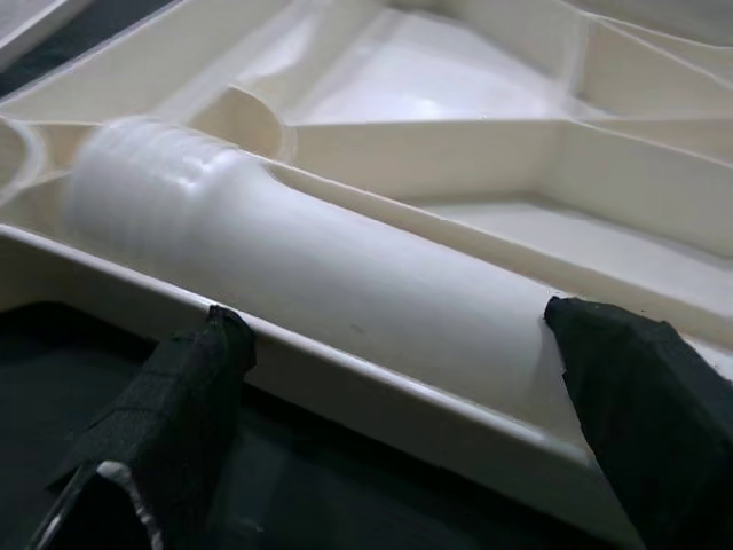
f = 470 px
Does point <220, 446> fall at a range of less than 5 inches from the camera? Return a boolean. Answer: True
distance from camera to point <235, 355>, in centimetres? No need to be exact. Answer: The camera is 9 centimetres from point <235, 355>.
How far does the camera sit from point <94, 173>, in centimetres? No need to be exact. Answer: The camera is 11 centimetres from point <94, 173>.
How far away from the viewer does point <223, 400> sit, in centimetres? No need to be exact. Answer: Close to 8 centimetres.
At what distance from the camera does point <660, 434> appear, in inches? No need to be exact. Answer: That's 3 inches.
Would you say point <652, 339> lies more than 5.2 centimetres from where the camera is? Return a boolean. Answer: True
